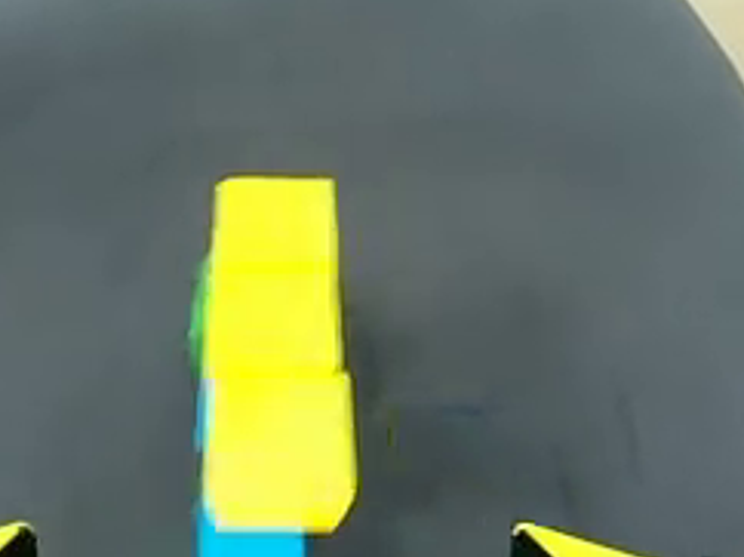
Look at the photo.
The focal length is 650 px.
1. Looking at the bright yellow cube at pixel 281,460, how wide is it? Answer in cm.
3.3 centimeters
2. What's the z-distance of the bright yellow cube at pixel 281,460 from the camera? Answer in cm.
13.8 centimeters
